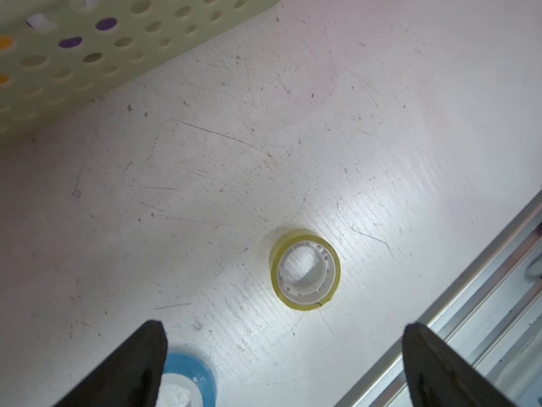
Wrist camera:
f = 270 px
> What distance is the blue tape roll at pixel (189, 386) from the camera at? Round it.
about 17 centimeters
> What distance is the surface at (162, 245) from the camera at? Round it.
about 17 centimeters
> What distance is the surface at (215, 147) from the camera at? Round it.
about 16 centimeters
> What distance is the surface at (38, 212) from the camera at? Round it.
about 16 centimeters
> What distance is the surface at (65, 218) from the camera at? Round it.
about 16 centimeters
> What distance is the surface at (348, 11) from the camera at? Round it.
about 16 centimeters
